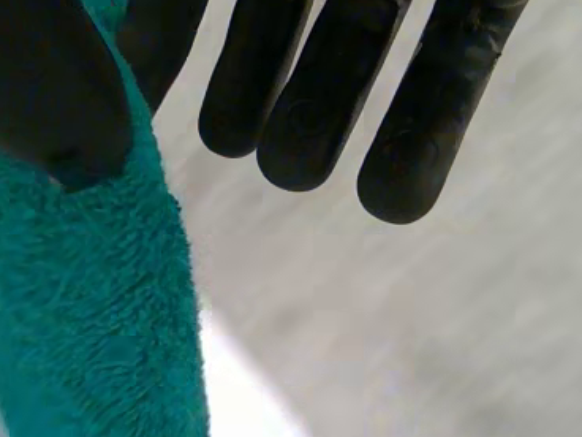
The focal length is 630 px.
(1) In this photo, does pixel (230, 209) lie less than 30 cm from the point the shot was taken from? Answer yes or no.
Solution: No
(2) In this photo, does pixel (516, 241) lie less than 30 cm from the point the shot was taken from? Answer yes or no.
Solution: No
(3) In this photo, does pixel (533, 331) lie less than 100 cm from the point the shot was taken from? Answer yes or no.
Solution: Yes
(4) In this photo, does pixel (187, 133) lie less than 30 cm from the point the shot was taken from? Answer yes or no.
Solution: No
(5) In this photo, does pixel (571, 187) lie less than 100 cm from the point the shot was taken from? Answer yes or no.
Solution: Yes
